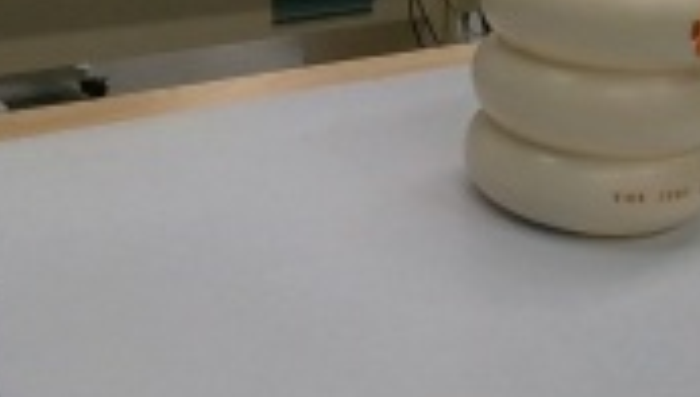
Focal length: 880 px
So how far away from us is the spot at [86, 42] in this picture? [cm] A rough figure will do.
147
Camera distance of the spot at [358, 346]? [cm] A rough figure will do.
27
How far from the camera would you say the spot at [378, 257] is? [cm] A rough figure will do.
33
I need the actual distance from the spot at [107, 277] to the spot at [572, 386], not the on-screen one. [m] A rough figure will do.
0.16
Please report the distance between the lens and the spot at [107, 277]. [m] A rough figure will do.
0.31
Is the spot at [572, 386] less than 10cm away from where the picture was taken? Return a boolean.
False
